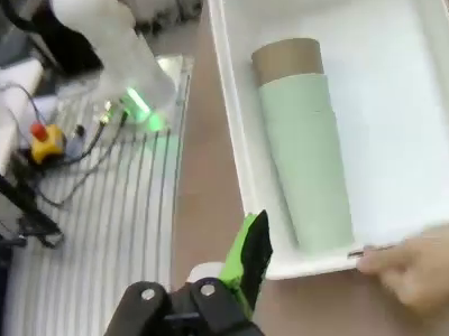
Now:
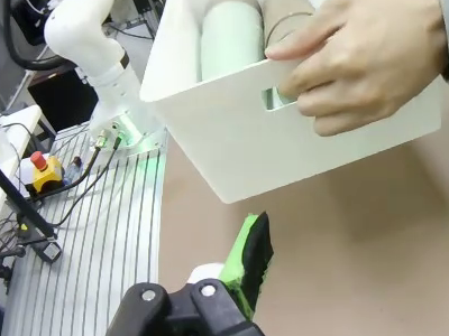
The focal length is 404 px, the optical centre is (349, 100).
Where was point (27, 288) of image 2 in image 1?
[28, 276]
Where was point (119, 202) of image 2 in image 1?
[125, 183]
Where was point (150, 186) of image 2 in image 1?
[159, 169]
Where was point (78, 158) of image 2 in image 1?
[80, 127]
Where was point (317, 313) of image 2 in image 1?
out of view
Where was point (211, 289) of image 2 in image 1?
on the gripper
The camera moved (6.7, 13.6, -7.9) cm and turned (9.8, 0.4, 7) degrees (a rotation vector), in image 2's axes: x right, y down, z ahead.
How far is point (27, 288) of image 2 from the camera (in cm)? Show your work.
In image 1: (28, 276)
Lens distortion: too large to triangulate
Depth ≈ 60.3 cm
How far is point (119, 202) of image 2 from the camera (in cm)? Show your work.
In image 1: (125, 183)
Lens distortion: too large to triangulate
Depth ≈ 78.3 cm
